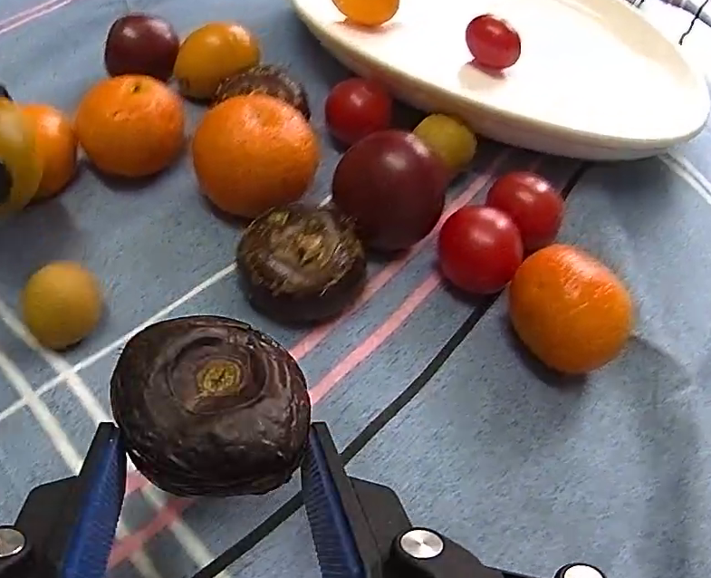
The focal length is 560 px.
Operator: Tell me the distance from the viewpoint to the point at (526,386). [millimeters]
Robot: 174 mm.
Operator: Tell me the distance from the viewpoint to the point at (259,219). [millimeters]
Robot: 179 mm.
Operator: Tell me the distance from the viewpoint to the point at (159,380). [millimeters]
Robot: 109 mm.
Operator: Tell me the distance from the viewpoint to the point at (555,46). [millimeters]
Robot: 321 mm.
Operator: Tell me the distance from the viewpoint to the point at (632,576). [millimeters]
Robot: 137 mm.
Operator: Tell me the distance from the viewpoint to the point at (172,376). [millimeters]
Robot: 111 mm.
